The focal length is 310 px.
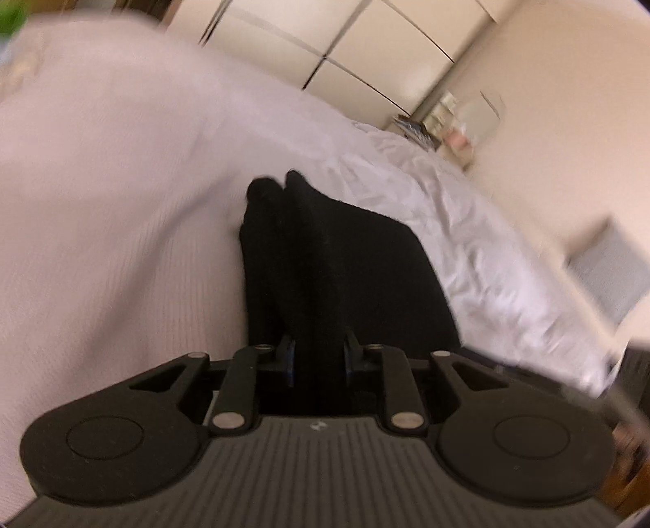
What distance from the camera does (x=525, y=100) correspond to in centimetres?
147.3

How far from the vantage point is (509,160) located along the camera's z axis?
1.532 m

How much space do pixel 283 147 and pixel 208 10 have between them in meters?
1.680

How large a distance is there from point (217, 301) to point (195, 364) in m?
0.101

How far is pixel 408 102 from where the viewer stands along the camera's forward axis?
82.40 inches

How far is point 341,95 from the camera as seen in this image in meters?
1.942

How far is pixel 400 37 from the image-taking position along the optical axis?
1689mm

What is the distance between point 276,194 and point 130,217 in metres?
0.115

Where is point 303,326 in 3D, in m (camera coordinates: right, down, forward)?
(-0.011, 0.031, 0.150)

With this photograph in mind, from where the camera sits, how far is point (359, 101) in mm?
1995

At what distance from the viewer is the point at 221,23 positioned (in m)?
1.391

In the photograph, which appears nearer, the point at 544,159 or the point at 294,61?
the point at 544,159

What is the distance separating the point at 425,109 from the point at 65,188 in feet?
8.046

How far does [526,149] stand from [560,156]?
0.236 meters

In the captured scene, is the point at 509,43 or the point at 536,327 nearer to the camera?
the point at 536,327

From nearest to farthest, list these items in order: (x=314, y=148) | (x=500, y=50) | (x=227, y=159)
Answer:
(x=227, y=159) < (x=314, y=148) < (x=500, y=50)

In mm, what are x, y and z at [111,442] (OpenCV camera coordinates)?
(-45, 38, 44)

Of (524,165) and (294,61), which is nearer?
(524,165)

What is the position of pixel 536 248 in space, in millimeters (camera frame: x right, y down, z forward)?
(1008, -70, 1200)

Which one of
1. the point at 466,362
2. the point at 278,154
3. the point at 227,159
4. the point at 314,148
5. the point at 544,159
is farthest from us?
the point at 544,159

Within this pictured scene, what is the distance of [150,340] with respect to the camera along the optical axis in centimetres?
13.6

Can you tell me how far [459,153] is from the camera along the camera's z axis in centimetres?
181.8

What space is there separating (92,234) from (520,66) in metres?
2.483
